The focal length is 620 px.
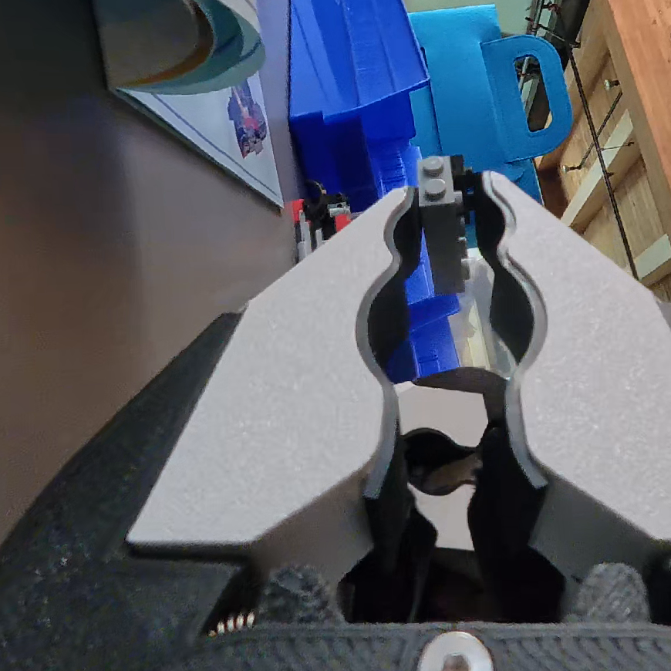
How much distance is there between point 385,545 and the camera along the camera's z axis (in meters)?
0.080

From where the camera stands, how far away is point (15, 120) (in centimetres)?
11.3

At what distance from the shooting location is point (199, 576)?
6.8 cm

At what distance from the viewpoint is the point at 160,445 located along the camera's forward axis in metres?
0.082

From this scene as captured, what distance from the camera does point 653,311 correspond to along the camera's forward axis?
8.7 centimetres

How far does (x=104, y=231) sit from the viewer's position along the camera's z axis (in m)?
0.139

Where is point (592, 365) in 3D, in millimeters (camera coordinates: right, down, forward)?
(35, 4, 80)

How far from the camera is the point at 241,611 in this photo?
0.069 metres

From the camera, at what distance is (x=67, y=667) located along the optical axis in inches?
2.53

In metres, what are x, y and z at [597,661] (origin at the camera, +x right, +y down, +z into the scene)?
(0.022, 0.026, 0.052)

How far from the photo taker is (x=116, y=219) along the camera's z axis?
0.145 meters
